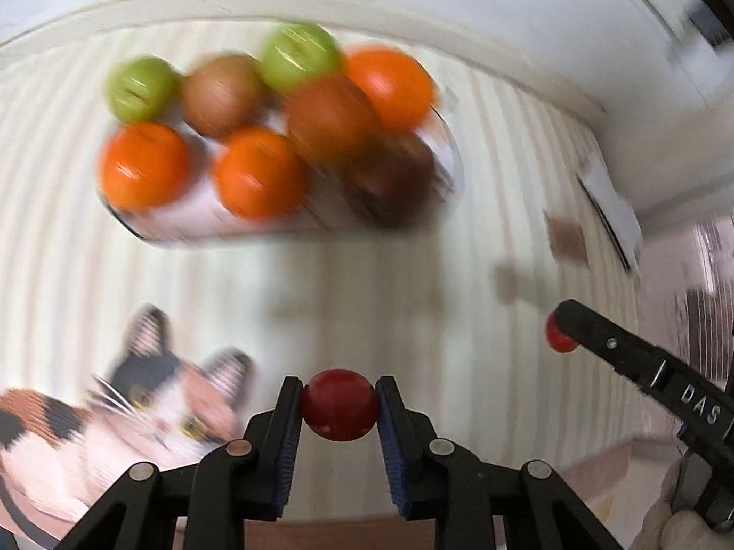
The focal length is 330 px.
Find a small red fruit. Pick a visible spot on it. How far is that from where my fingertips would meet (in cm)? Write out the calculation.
Where the fingertips would meet: at (336, 385), depth ≈ 13.1 cm
Small red fruit: at (340, 405), depth ≈ 10.2 cm
Forward = object depth - fingertip depth = 10.2 - 13.1 = -2.9 cm
Right of the fingertips ≈ 0.1 cm
Down from the fingertips ≈ -0.1 cm
Straight-line distance = √(forward² + right² + down²) = √((-2.9)² + 0.1² + (-0.1)²) = 2.9 cm
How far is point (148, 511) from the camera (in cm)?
5.1
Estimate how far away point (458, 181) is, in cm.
27.1
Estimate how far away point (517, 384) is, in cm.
25.4
